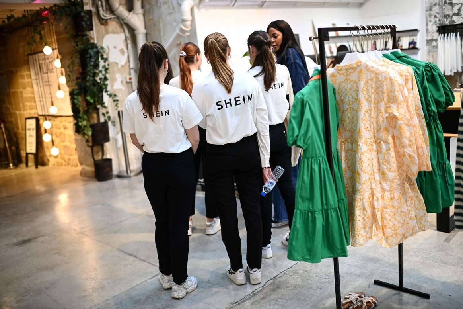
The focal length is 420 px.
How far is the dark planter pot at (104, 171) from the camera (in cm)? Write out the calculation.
Edge pixels: (103, 158), (103, 181)
Real size: about 36.2 cm
Size in pixels = 181 - 158 = 23 px
Distance = focal length * real size / size in pixels = 420 * 36.2 / 23 = 661.0 cm
